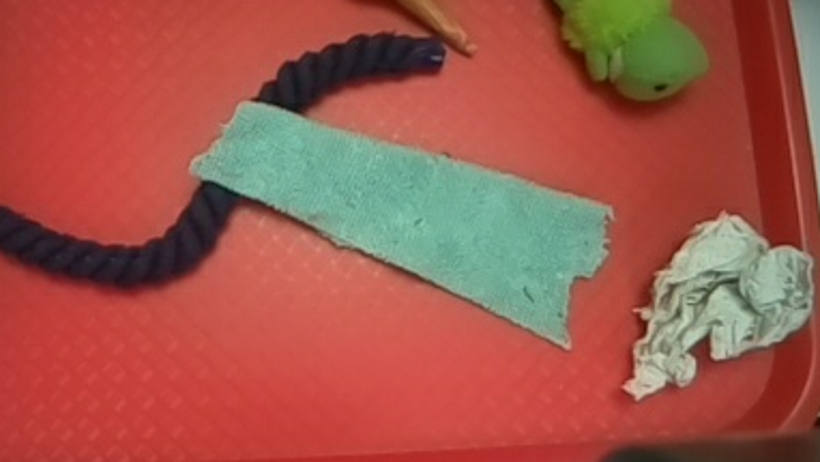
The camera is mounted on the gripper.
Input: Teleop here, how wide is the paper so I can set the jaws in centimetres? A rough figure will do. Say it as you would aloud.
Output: Seven centimetres.
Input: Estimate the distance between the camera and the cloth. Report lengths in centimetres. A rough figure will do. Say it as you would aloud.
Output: Twenty-nine centimetres.
